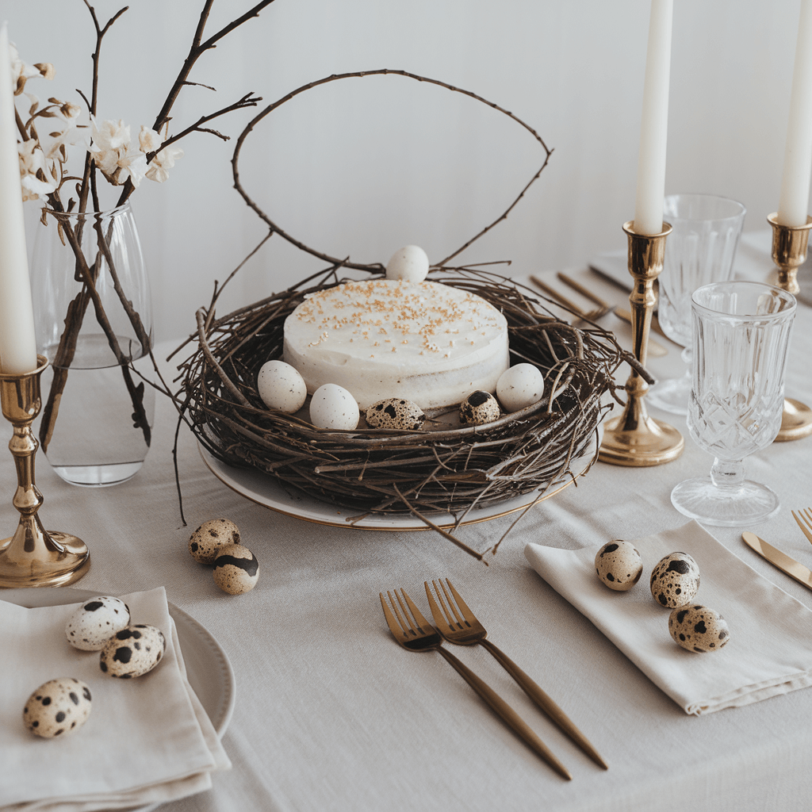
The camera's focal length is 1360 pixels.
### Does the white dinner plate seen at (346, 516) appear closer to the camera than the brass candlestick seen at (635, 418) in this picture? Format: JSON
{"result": true}

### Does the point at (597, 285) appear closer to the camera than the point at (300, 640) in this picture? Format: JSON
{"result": false}

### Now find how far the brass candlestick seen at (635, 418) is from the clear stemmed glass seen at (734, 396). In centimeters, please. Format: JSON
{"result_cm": 14.8}

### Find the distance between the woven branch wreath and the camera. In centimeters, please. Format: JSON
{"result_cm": 93.5}

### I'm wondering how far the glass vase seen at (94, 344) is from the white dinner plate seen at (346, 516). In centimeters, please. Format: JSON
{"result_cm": 24.1}

